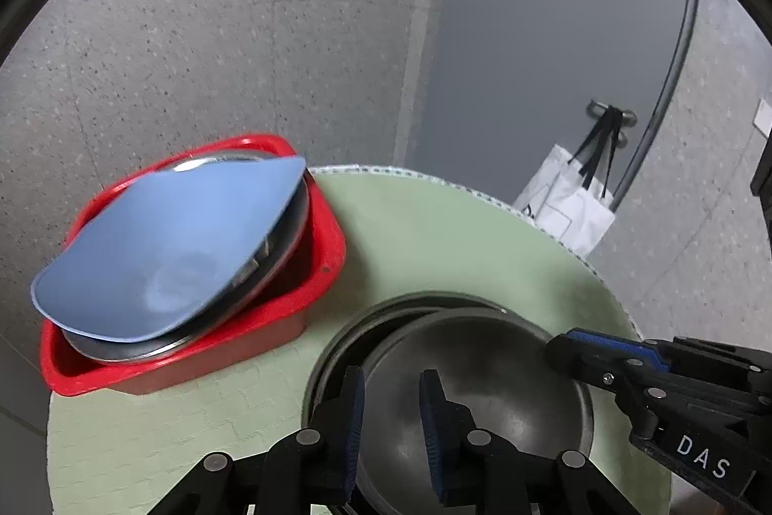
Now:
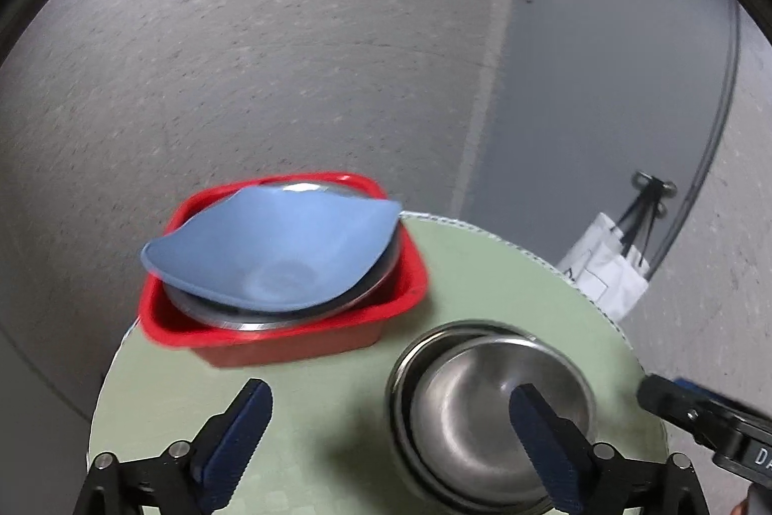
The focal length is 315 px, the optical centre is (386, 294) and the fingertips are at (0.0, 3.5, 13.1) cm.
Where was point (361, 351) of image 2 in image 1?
[287, 346]
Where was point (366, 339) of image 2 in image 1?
[288, 332]
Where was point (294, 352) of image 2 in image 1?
[212, 364]
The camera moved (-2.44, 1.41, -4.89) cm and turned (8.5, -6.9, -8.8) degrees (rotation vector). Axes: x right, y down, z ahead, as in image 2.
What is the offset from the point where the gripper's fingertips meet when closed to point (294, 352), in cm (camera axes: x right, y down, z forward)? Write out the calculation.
In image 1: (212, 364)
Lens distortion: too large to triangulate
Depth by eye ≈ 23.4 cm
Right of the camera ≈ -7.1 cm
Down from the camera ≈ 4.5 cm
Offset = (right, down, depth) - fingertips = (-7.1, 4.5, 23.4) - (0.0, 3.5, 13.1) = (-7.1, 1.0, 10.3) cm
Between the fingers? no
